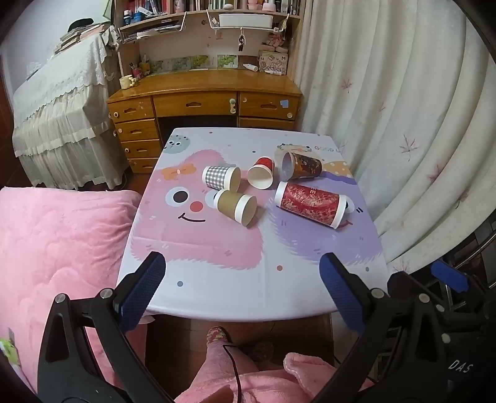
Of the wooden desk at pixel (204, 96) and the small red cup at pixel (261, 173), the one in front from the camera's view is the small red cup.
Comparing the cartoon tablecloth at pixel (217, 278) with the grey checked cup at pixel (221, 177), the nearer to the camera is the cartoon tablecloth.
The tall red-and-gold cup at pixel (311, 204) has a width of 84 millimetres.
Out of the plain brown cup at pixel (236, 207) and the dark brown patterned cup at pixel (300, 165), closest to the camera is the plain brown cup.
